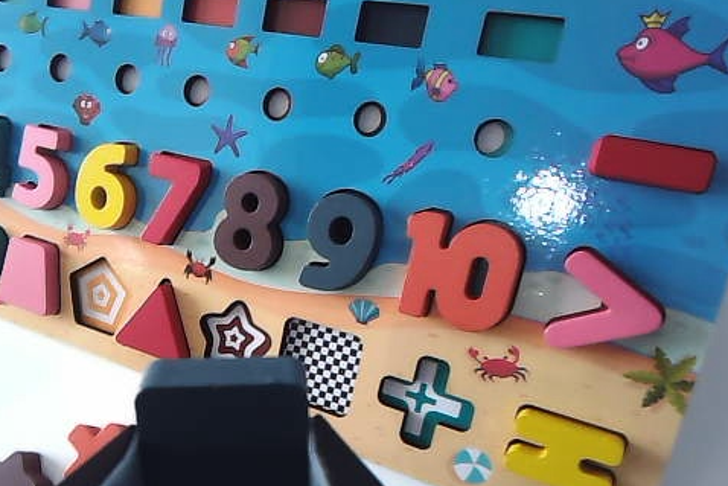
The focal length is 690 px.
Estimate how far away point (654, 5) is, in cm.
21.4
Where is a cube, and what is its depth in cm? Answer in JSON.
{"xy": [223, 442], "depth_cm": 11.3}
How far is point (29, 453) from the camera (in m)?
0.33
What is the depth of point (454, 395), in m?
0.25
